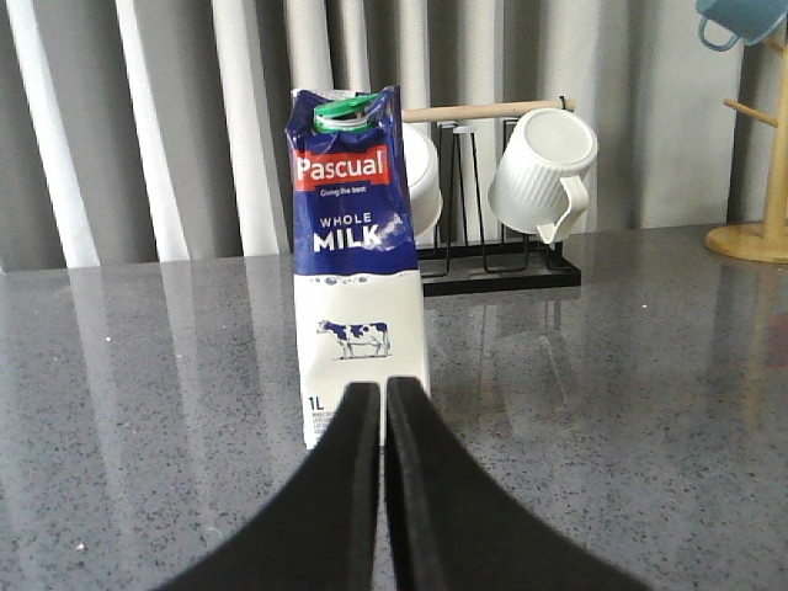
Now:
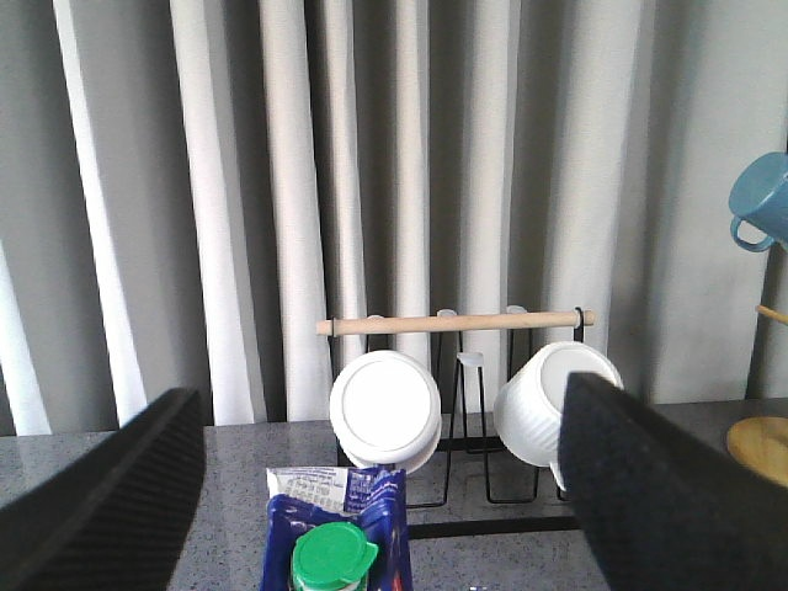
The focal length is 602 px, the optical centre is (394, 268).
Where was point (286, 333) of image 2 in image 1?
hidden
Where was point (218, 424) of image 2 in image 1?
[246, 254]
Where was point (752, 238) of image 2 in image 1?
[720, 39]
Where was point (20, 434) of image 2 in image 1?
[71, 265]
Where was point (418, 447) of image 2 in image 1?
[419, 189]
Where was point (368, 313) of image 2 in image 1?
hidden
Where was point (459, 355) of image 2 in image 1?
[455, 128]
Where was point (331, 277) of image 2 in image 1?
hidden
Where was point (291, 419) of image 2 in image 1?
hidden
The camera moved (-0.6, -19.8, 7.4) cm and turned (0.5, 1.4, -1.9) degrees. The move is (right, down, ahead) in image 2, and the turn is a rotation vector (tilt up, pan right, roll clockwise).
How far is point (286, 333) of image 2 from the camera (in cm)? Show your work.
Same point in image 1: hidden, so can't triangulate
Estimated depth ≈ 66.6 cm
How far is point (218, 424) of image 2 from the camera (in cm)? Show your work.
Same point in image 1: (246, 254)
Lens distortion: small
With the camera's turn undone = (246, 254) rotated by (-0.5, -1.4, 1.9) degrees = (231, 254)
Shift in y = 254 - 424 = -170 px
Pixels from centre = 254 - 268 = -14 px
Depth = (focal length * move down - pixels from centre * move ahead) / shift = (602 * (-19.8) - (-14) * 7.4) / (-170) = (-11919.6 - (-103.6)) / (-170) = -11816 / (-170) = 69.5 cm
